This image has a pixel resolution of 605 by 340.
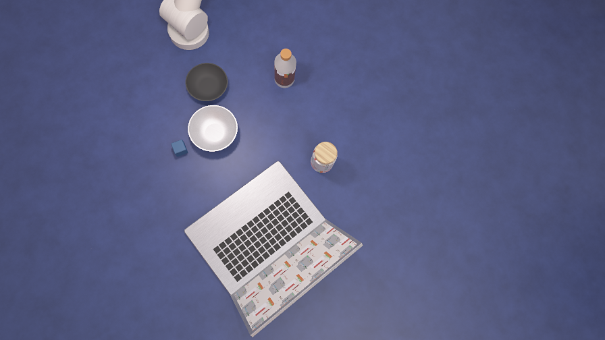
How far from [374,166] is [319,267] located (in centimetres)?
38.4

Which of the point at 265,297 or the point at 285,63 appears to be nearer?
the point at 265,297

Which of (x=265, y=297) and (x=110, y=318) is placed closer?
(x=265, y=297)

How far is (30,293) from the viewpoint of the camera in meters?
1.130

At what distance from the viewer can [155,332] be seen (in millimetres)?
1128

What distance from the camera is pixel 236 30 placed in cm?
135.9

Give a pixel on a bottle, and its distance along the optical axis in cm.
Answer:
(285, 69), 121.3 cm

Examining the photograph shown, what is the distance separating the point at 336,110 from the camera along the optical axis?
131.6cm

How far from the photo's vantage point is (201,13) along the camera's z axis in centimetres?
122.7

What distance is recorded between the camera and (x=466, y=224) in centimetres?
125.6

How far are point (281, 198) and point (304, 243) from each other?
0.145 metres

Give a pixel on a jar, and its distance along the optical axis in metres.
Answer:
(323, 157), 1.169 metres

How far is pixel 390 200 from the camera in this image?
1258 mm

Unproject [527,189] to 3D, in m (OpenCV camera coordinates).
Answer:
(0.677, 0.058, 1.296)

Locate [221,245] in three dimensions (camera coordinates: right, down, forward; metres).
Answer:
(-0.223, 0.206, 1.181)

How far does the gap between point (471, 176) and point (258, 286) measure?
70.6cm

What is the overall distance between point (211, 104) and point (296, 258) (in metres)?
0.525

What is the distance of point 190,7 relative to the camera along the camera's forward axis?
1202 mm

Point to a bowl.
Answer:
(206,81)
